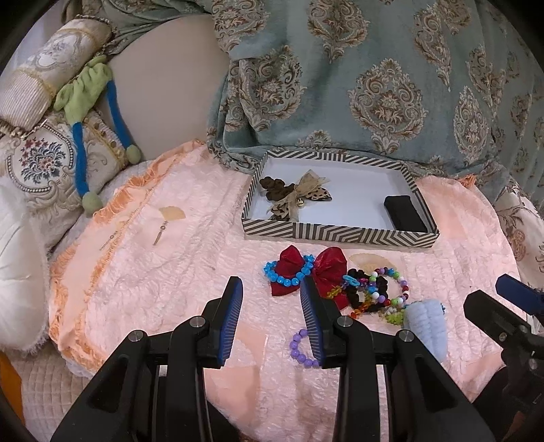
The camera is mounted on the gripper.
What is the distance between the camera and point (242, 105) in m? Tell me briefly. That's 0.432 metres.
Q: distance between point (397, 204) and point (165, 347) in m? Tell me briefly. approx 0.383 metres
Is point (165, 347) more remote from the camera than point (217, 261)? nope
